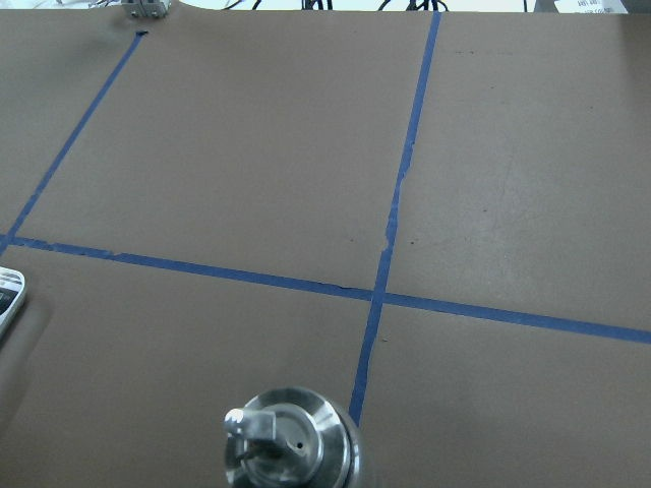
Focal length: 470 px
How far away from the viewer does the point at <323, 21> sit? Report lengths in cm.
Looks like 61 cm.

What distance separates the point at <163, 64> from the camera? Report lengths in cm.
The point at <163, 64> sits about 61 cm away.

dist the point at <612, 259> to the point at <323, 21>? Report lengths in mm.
447 mm or so.

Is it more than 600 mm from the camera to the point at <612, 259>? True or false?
False.

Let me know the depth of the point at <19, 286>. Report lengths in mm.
Estimated at 433 mm.

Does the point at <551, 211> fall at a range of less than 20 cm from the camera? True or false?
False.

